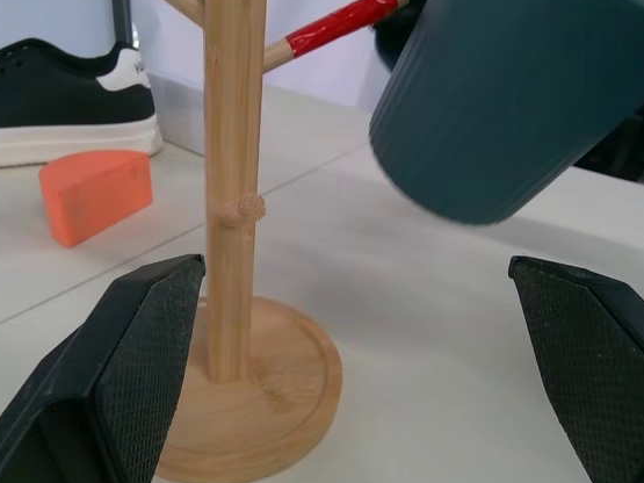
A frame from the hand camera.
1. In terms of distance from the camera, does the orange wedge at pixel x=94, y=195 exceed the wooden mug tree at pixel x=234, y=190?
Yes.
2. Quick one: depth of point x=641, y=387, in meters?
0.063 meters.
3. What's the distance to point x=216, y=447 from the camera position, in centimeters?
20.9 centimeters.
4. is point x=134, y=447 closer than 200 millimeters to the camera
Yes.
